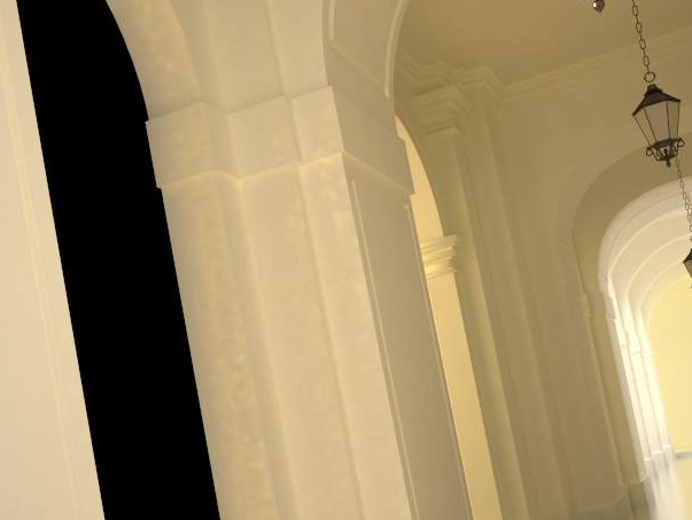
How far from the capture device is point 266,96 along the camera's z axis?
21.9ft

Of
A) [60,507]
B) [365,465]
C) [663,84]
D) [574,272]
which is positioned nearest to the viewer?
[60,507]

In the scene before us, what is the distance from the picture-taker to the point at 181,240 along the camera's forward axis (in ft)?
21.1

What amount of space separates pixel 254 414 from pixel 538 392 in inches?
312

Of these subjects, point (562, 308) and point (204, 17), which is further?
point (562, 308)

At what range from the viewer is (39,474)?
3040 mm

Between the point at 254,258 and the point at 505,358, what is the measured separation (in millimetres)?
7342

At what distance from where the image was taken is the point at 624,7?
13.0 meters

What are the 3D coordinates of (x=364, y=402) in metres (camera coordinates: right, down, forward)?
(0.12, 0.89, 6.26)

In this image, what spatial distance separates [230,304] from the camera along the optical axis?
246 inches

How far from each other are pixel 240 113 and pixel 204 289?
120cm

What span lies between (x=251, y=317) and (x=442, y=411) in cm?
173

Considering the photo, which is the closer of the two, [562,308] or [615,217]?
[562,308]

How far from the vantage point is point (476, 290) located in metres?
13.0

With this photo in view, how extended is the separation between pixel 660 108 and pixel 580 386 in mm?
4863

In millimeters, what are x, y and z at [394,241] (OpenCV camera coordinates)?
(340, -121, 7147)

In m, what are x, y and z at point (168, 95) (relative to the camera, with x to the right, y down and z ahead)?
(-1.13, -1.02, 6.58)

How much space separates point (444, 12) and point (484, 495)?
5.79m

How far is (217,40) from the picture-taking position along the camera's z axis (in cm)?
686

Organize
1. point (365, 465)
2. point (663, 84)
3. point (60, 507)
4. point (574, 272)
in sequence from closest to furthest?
point (60, 507) < point (365, 465) < point (663, 84) < point (574, 272)

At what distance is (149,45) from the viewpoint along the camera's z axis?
6.58 m

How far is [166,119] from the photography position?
6.52m

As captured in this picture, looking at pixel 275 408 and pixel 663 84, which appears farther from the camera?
pixel 663 84
